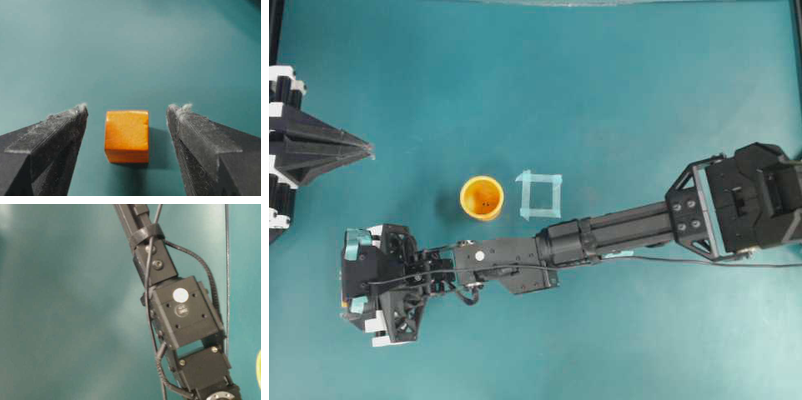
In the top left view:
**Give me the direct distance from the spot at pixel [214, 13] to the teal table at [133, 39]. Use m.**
0.066 m

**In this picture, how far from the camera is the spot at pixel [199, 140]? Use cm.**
10.1 cm

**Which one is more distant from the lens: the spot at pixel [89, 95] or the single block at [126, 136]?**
The spot at pixel [89, 95]

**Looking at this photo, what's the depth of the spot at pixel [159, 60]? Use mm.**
217 mm

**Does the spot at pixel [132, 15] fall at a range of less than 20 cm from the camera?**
Nope

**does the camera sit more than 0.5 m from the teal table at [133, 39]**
Nope

